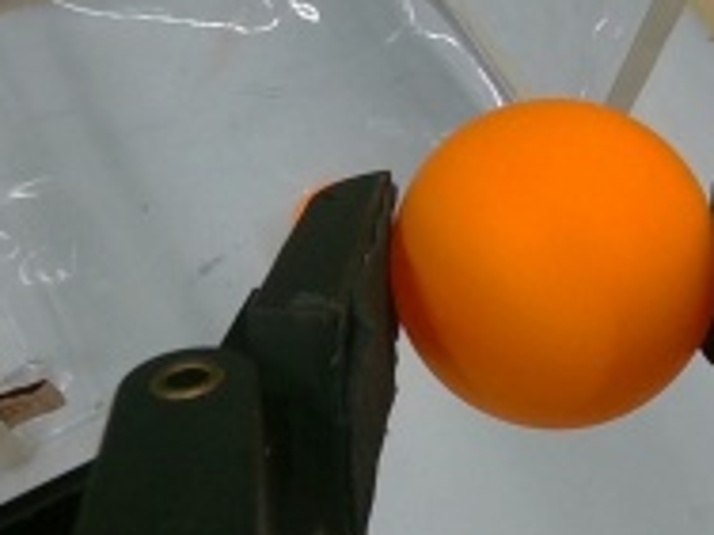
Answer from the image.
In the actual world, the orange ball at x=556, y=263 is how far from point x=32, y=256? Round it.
about 30 cm
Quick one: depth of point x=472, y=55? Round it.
about 38 cm
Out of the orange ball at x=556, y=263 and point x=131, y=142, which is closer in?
the orange ball at x=556, y=263
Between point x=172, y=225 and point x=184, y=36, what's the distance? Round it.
about 9 cm
